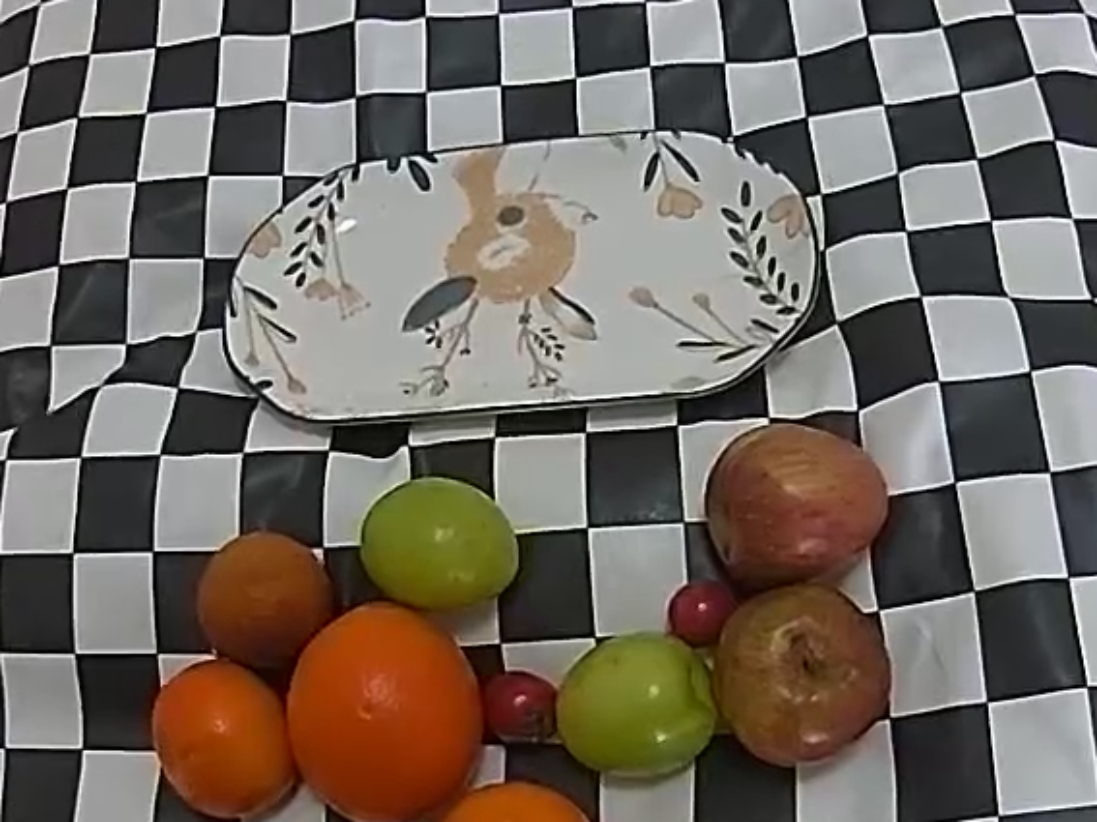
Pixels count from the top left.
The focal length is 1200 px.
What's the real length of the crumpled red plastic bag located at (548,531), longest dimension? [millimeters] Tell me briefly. This photo doesn't show any crumpled red plastic bag.
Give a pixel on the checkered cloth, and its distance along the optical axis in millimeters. (943,190), 534 mm
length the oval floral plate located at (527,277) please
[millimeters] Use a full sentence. Based on the photo, the length of the oval floral plate located at (527,277) is estimated at 284 mm.
